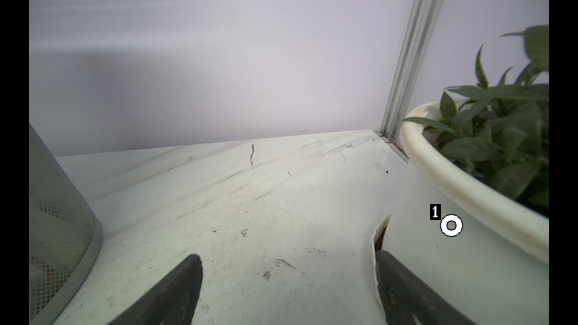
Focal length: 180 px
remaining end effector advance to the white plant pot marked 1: 0.2 inches
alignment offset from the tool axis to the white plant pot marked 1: right by 3.3 inches and up by 0.7 inches
